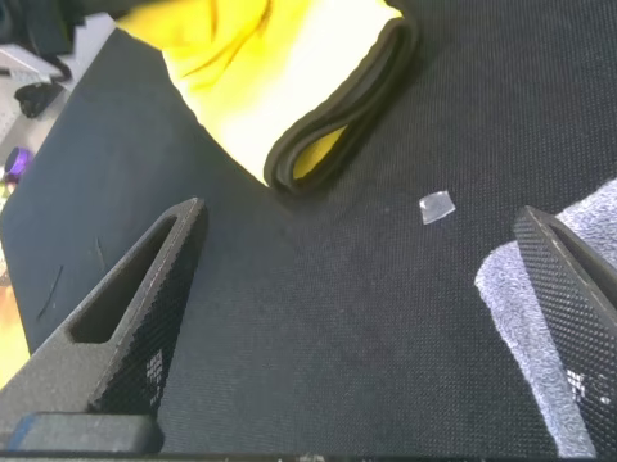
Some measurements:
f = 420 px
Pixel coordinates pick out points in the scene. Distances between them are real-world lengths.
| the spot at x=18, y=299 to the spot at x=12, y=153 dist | 2154 millimeters |
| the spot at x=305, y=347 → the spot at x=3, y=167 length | 2470 millimeters |
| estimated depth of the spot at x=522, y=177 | 187 millimeters |
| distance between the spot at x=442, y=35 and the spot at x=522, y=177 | 105 millimeters |
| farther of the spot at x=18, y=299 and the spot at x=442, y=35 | the spot at x=18, y=299 |
